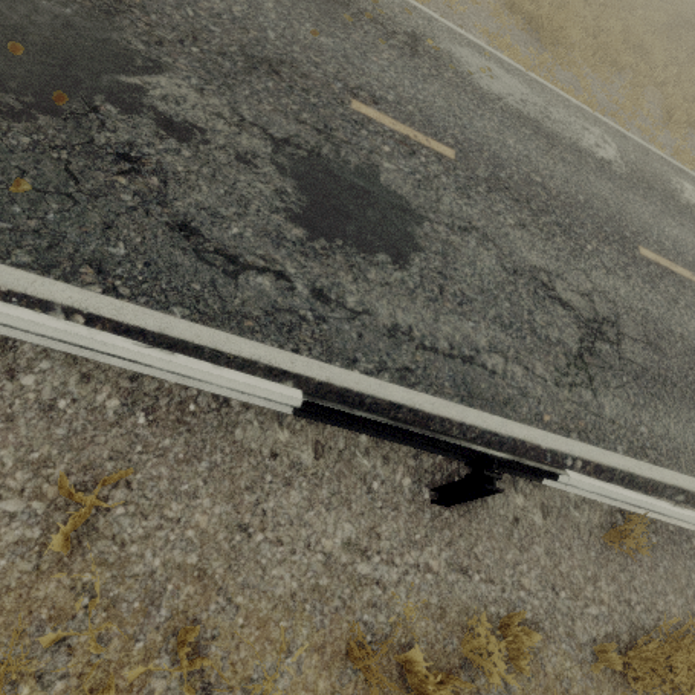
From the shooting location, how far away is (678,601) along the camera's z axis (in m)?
5.19

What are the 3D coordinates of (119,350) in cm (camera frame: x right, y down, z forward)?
(-142, 2, 307)

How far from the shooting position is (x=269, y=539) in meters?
3.72

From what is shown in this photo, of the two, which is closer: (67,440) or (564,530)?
(67,440)

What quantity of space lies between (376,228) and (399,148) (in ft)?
4.67

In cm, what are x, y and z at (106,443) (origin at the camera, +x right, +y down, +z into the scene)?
(-173, 69, 353)

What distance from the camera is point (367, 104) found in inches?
242

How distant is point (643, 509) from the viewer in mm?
4931

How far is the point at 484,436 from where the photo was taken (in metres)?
4.88

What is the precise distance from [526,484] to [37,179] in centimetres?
519

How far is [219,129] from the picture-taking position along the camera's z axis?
493cm

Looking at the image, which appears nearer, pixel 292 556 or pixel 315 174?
pixel 292 556

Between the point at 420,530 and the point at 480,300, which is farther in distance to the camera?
the point at 480,300

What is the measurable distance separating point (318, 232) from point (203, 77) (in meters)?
2.08

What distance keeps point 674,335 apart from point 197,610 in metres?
7.05

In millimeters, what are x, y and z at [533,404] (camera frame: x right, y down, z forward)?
(2026, 611, 5275)

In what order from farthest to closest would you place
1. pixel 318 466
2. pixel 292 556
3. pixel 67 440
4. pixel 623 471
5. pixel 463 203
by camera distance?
pixel 463 203 > pixel 623 471 > pixel 318 466 > pixel 292 556 > pixel 67 440

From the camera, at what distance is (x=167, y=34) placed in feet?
17.0

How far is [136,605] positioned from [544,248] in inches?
236

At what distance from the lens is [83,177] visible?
4111 mm

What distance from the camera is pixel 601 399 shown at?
18.9 feet

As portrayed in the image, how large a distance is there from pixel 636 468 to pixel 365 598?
3666mm

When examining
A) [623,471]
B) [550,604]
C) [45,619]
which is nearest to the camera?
[45,619]
